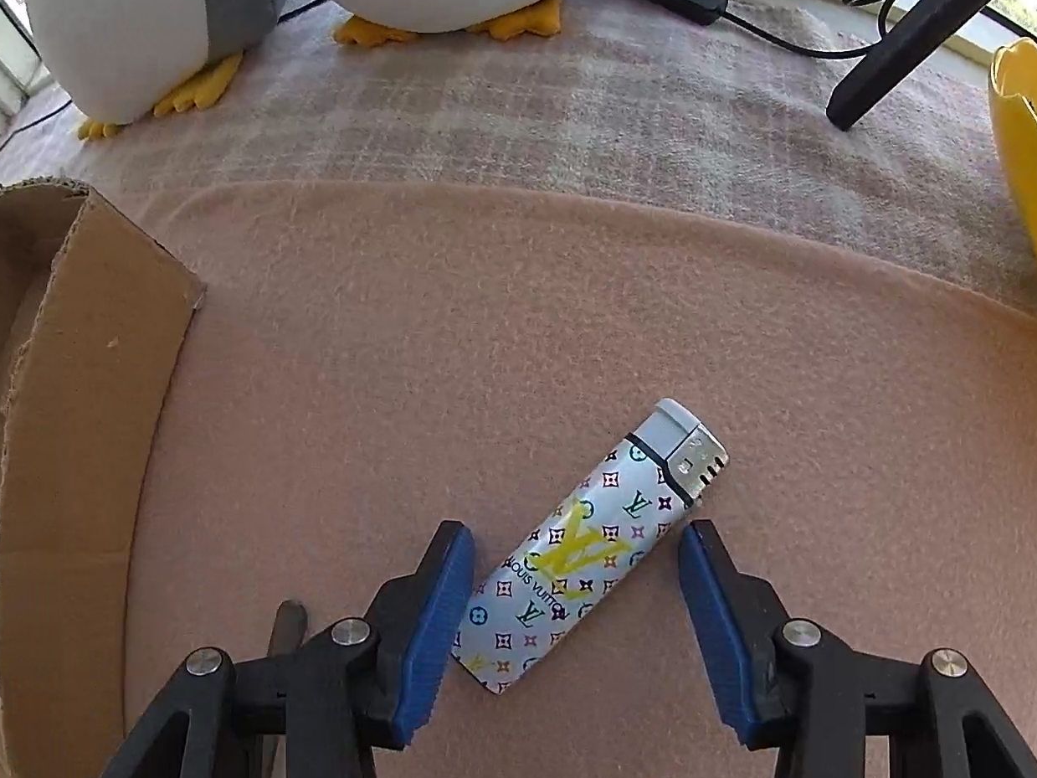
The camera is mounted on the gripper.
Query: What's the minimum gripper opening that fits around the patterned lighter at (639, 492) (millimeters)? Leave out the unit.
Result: 22
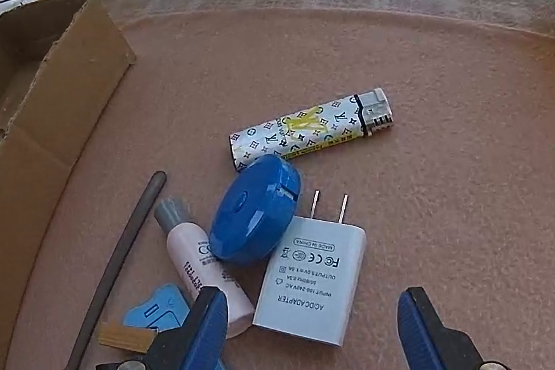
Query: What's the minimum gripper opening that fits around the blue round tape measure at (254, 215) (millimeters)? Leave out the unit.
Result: 46
